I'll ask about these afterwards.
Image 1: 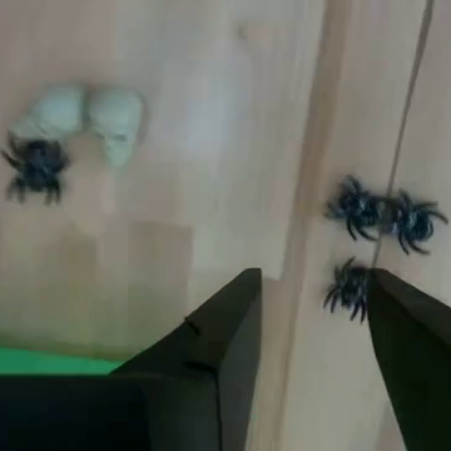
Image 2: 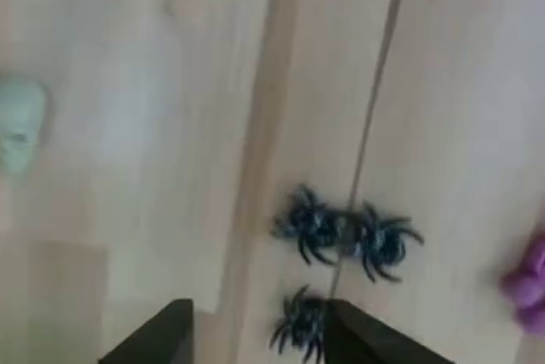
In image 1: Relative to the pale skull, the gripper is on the right.
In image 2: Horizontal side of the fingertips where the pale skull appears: left
